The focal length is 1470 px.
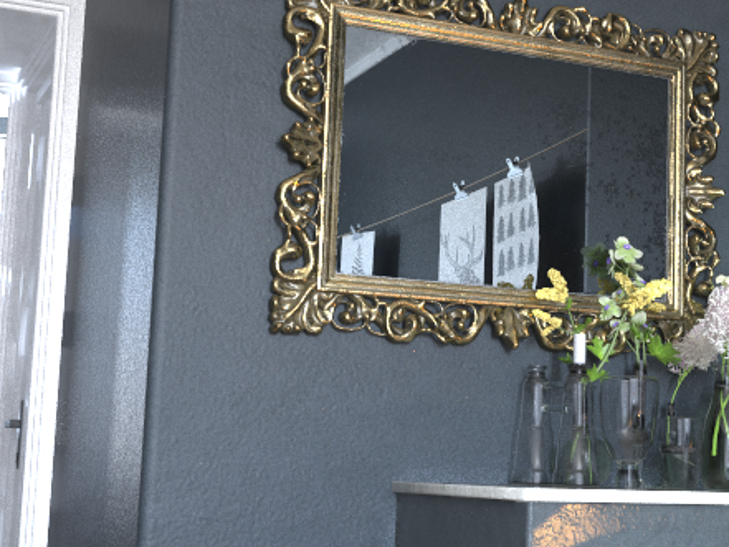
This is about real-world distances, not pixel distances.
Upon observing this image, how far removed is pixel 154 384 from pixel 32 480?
1134 millimetres

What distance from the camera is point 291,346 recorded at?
2962 mm

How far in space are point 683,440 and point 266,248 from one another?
94 centimetres

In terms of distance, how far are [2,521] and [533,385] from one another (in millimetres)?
2279

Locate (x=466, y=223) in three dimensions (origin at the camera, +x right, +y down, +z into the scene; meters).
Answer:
(0.22, -0.11, 3.10)

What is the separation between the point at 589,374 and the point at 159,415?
0.92m

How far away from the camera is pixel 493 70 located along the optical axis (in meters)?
3.16

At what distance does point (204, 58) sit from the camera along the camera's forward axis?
296 cm

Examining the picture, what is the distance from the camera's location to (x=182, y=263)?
9.53ft

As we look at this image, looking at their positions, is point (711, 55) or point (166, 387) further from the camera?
point (711, 55)

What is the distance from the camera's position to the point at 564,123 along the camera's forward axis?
3.21 m

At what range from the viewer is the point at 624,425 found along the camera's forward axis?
296 centimetres

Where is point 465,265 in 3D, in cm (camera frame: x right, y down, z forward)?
(21, -2, 309)

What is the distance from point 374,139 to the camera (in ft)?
10.0

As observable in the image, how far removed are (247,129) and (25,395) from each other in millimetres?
1928

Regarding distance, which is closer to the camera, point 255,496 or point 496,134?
point 255,496

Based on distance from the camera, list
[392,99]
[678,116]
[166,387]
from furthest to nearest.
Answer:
[678,116] → [392,99] → [166,387]

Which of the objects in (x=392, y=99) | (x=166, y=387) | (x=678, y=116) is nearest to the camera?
(x=166, y=387)

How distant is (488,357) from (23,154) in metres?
2.28

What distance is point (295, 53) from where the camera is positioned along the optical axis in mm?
2987

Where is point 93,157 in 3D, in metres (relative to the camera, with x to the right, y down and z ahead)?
(-0.66, -0.28, 3.68)

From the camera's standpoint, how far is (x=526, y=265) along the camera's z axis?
10.3ft

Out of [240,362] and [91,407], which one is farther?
[91,407]
